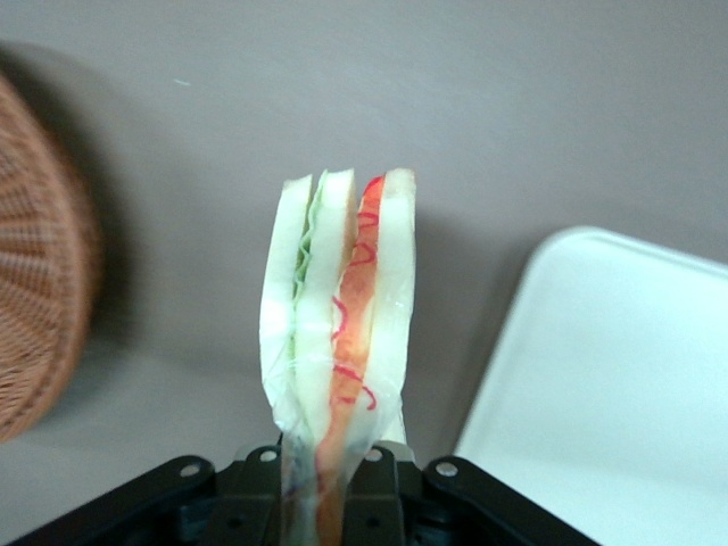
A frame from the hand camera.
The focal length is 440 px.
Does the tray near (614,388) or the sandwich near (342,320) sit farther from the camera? the tray
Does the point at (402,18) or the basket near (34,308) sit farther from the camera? the basket near (34,308)
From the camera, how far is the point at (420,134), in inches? 11 inches
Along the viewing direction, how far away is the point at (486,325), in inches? 12 inches
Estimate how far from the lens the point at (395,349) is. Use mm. 128 millimeters
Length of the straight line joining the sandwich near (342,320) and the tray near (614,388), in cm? 25 centimeters
